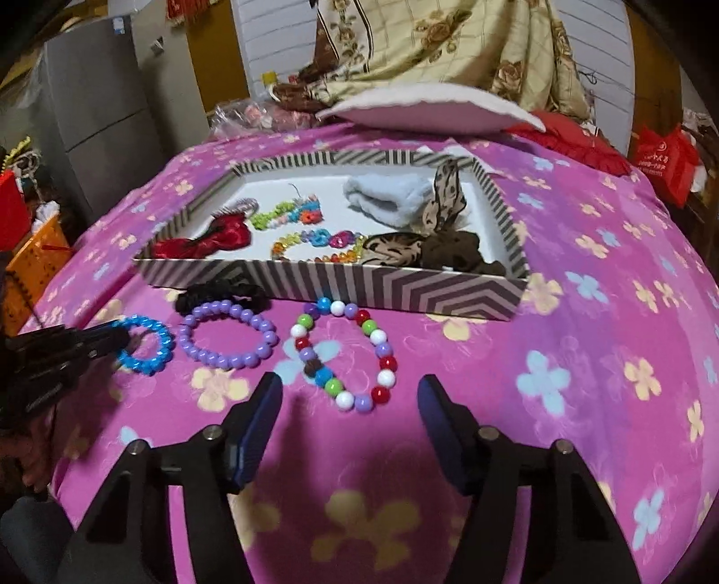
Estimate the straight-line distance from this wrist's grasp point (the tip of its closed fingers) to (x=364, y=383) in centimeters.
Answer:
1.7

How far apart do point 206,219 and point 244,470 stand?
320 millimetres

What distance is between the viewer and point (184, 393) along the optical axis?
0.149 meters

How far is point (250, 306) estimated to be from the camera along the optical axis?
0.185 metres

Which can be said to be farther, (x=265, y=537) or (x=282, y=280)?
(x=282, y=280)

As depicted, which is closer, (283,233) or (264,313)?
(264,313)

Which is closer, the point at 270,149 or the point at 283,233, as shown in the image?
the point at 283,233

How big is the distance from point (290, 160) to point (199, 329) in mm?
262

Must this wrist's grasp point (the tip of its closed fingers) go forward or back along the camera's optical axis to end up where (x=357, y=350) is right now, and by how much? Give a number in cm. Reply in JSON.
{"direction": "forward", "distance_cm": 2.9}

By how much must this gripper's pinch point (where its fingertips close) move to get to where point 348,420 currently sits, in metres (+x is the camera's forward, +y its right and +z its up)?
(0.000, 0.000, -0.020)

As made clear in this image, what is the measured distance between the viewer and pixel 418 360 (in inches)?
5.83

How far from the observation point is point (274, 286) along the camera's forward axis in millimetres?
181

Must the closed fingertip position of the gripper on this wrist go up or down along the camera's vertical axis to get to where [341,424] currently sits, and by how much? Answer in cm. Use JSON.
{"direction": "down", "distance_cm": 2.2}

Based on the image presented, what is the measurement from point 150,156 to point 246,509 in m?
1.631

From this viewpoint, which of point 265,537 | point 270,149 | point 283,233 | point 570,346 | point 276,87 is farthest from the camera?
point 276,87

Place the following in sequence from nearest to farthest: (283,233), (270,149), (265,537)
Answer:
1. (265,537)
2. (283,233)
3. (270,149)

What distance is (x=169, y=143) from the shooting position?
1.285 meters

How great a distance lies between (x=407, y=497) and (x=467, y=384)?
2.65 inches

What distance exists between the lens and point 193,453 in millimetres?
62

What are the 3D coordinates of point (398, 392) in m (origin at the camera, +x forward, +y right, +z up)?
(0.137, 0.027, -0.044)

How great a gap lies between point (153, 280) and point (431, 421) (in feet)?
0.872

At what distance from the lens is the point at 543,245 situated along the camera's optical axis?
0.670 ft

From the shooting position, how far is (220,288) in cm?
18.5

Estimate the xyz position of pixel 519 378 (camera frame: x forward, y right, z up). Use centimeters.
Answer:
(12.9, 9.7, -4.0)

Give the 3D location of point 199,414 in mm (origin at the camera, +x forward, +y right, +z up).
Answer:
(138, -87, -64)

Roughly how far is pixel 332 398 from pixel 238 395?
0.055m

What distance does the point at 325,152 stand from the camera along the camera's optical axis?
0.314 m
